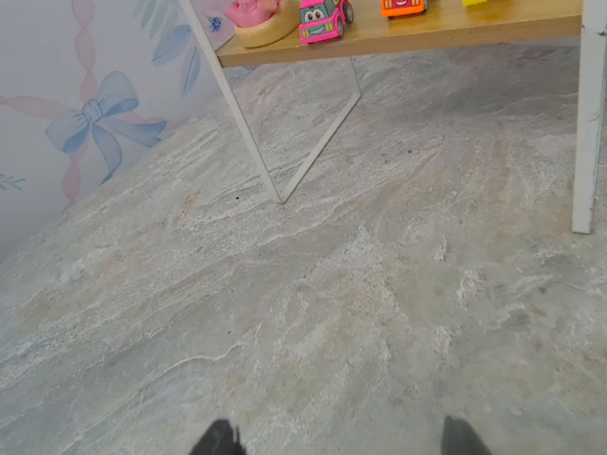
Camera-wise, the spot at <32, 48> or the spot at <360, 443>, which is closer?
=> That's the spot at <360, 443>.
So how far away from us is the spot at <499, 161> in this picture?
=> Roughly 39.3 cm from the viewpoint.
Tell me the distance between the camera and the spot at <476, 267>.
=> 32.5 cm or so.
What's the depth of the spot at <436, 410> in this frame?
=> 27.0 cm, roughly.
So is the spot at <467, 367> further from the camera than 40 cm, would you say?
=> Nope
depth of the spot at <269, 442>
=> The spot at <269, 442> sits about 29.8 cm away.
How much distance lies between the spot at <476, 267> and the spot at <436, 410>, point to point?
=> roughly 10.7 cm
